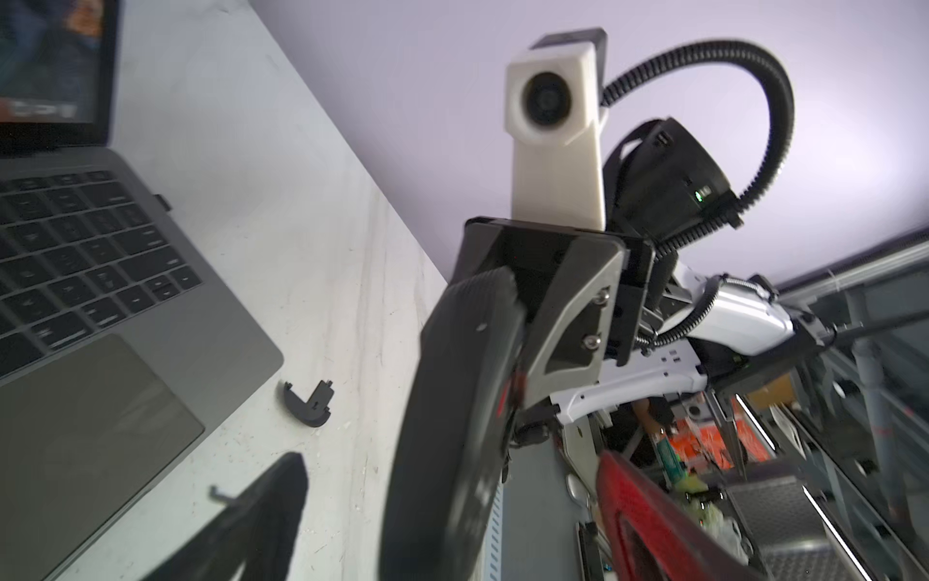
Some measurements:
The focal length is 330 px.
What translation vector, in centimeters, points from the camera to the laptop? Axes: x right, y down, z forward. -22.4, 4.4, 22.8
